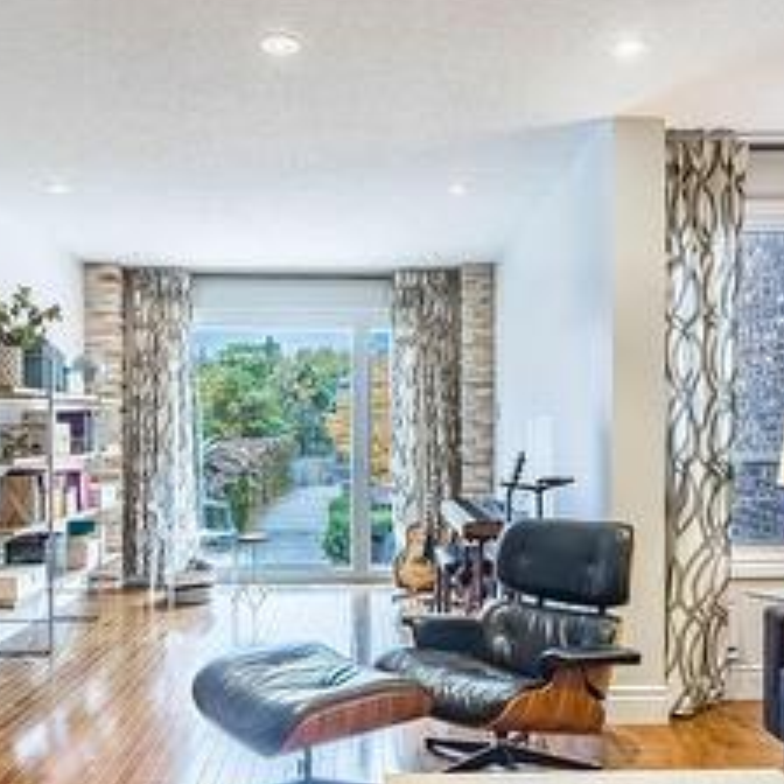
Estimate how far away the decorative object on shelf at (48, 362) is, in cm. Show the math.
Edges: (45, 339), (46, 393)
Physical size ~ 28.4 cm
Size in pixels = sqrt((46 - 45)**2 + (393 - 339)**2) = 54 px
Focal length ~ 860 px
Depth = focal length * physical size / size in pixels = 860 * 28.4 / 54 = 452.3 cm
